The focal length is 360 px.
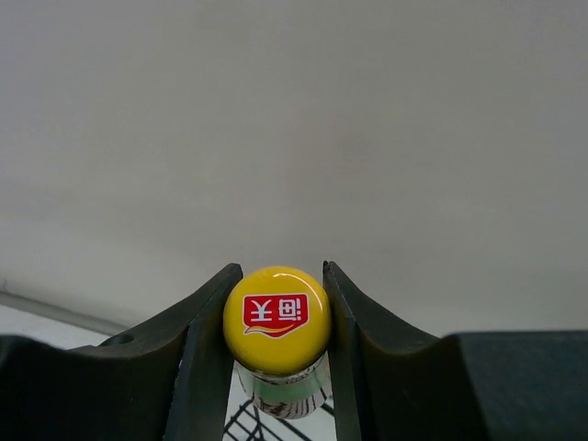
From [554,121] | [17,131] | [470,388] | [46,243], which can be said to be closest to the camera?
[470,388]

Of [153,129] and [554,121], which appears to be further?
[153,129]

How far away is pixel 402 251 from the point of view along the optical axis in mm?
350

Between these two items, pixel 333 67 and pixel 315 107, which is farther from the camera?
pixel 315 107

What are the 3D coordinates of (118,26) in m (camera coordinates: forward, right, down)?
(0.280, -0.138, -0.154)

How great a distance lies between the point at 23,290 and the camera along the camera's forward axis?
2.127ft

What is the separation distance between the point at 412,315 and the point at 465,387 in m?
0.40

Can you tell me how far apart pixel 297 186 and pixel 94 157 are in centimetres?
22.2

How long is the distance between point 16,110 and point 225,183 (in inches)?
9.07

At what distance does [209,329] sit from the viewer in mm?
89

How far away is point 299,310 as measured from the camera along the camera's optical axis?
0.342ft

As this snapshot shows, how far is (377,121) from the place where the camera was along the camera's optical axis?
275 millimetres

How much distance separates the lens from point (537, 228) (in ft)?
0.97

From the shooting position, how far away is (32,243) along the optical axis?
530 millimetres

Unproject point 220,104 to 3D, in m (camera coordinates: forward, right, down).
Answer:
(0.301, -0.062, -0.099)

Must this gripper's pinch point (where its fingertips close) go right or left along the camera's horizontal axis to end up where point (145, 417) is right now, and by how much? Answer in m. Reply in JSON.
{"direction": "left", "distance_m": 0.019}

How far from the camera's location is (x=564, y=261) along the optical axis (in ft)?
1.01

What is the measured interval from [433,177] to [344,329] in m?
0.24

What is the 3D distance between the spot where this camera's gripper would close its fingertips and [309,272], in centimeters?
26.0

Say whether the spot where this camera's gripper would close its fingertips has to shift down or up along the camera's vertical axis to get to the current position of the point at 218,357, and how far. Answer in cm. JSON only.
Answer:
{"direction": "down", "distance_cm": 1.8}

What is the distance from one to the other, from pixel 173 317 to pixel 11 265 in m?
0.68

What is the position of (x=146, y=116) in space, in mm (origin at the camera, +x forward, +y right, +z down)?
(328, -136, -97)

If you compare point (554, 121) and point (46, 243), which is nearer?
point (554, 121)

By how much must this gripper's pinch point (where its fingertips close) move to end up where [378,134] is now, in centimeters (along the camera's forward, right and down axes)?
(13.2, 7.0, -8.8)

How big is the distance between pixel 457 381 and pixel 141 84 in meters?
0.34

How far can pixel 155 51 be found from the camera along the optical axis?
0.29 m

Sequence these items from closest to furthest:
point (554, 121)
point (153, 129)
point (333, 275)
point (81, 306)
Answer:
point (333, 275) < point (554, 121) < point (153, 129) < point (81, 306)
